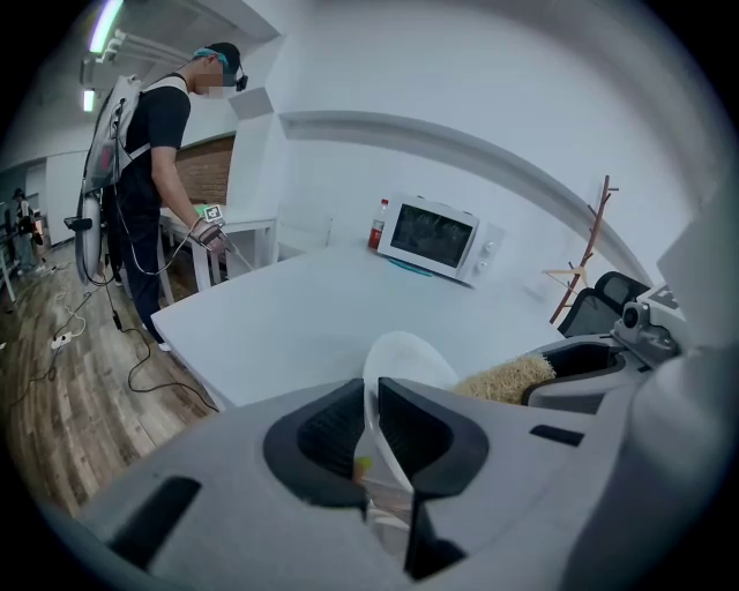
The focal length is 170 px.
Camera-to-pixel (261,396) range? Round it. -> Pixel (261,396) sits about 13 centimetres away.
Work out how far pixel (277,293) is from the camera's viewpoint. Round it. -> I'd estimate 28 centimetres.
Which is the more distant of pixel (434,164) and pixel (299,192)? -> Looks like pixel (299,192).
